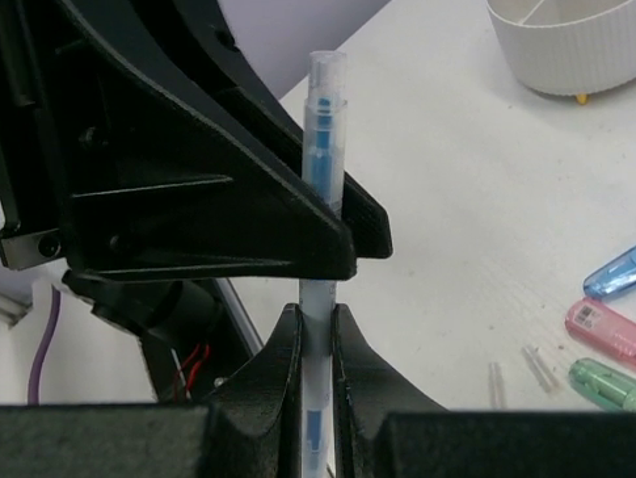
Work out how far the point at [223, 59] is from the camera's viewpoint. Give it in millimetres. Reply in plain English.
It's roughly 149 millimeters from the lens.
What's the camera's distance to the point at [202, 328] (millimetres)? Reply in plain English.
Looks like 501 millimeters.
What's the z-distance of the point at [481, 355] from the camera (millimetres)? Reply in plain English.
377 millimeters or so.
